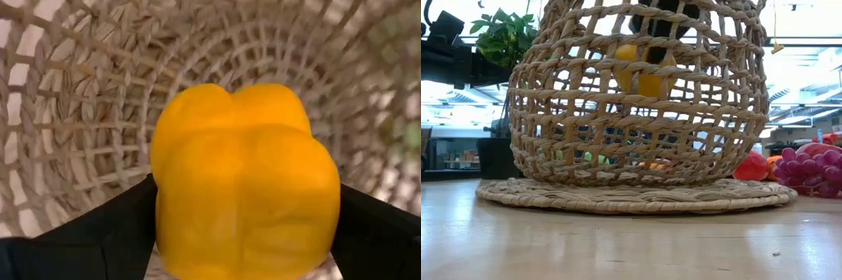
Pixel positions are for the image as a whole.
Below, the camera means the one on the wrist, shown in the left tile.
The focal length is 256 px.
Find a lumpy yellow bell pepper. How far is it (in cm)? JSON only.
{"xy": [246, 182], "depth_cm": 7.4}
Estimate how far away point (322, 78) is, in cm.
26.7
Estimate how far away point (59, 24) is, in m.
0.167
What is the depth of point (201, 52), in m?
0.242
